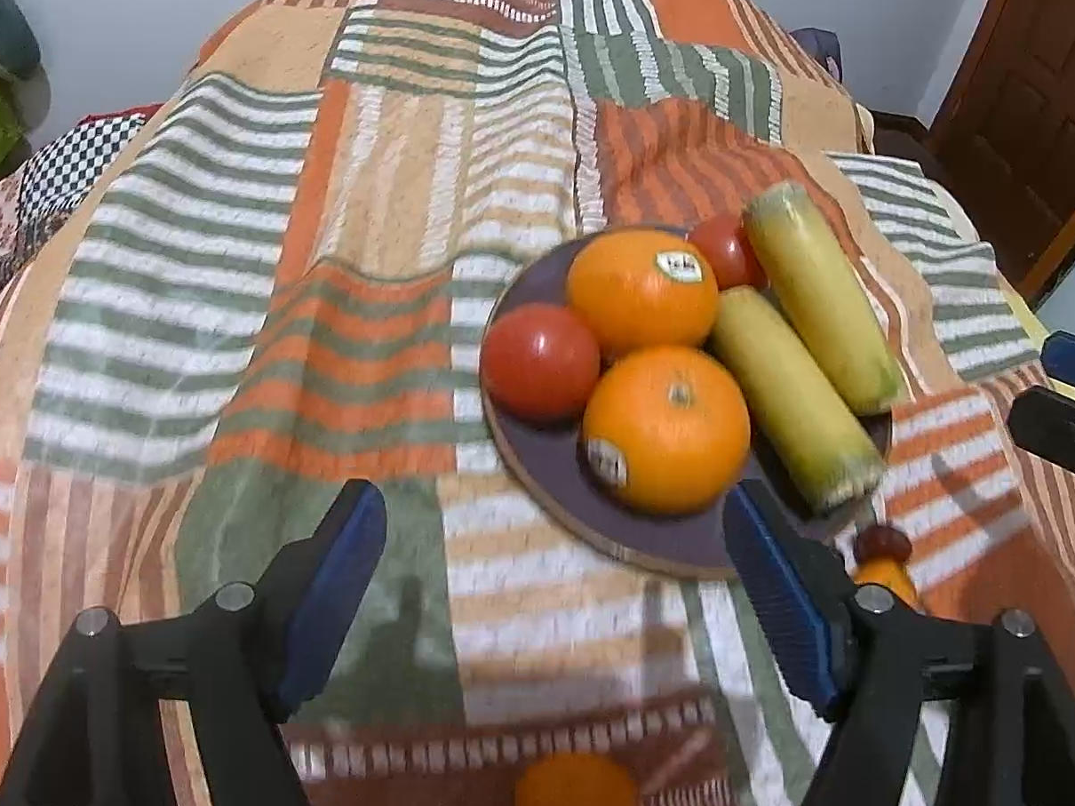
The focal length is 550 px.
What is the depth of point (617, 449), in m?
0.18
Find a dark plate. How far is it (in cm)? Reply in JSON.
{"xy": [686, 546], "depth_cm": 18.8}
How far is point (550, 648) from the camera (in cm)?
16.8
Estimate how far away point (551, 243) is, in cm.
28.4
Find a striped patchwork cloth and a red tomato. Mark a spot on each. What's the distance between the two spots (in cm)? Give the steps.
Striped patchwork cloth: pixel (256, 318), depth ≈ 25.0 cm
Red tomato: pixel (537, 354), depth ≈ 19.8 cm
Gap across the image ≈ 14.8 cm
Depth gap = 25.0 - 19.8 = 5.2 cm
Straight-line distance = sqrt(gap across the image^2 + depth gap^2) = sqrt(14.8^2 + 5.2^2) = 15.7 cm
